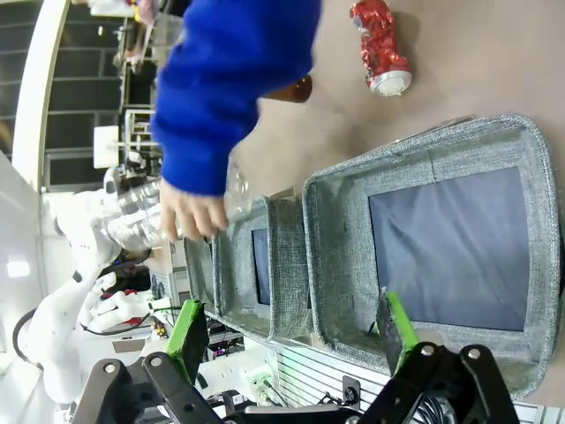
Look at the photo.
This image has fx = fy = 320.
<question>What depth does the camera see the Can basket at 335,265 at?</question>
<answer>approx. 16.4in</answer>
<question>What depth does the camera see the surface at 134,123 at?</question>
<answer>approx. 186.6in</answer>
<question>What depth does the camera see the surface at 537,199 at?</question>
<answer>approx. 8.7in</answer>
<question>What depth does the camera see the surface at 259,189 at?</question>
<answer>approx. 26.5in</answer>
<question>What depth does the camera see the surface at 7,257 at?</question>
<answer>approx. 114.3in</answer>
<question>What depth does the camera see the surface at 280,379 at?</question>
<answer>approx. 36.5in</answer>
